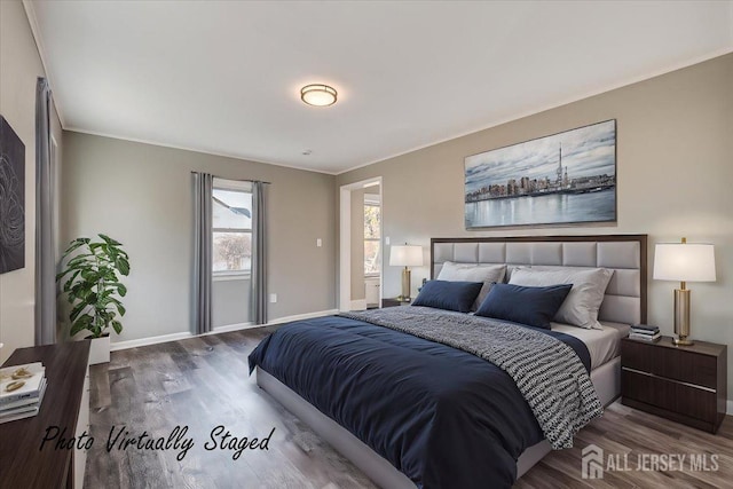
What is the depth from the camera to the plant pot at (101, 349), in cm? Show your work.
Edge pixels: (101, 335), (101, 363)
Physical span parallel to the image plane ≈ 30.1 cm
Span in pixels = 363 − 335 = 28 px
Focal length ≈ 360 px
Distance from the camera = focal length × physical span / span in pixels = 360 × 30.1 / 28 = 387.0 cm
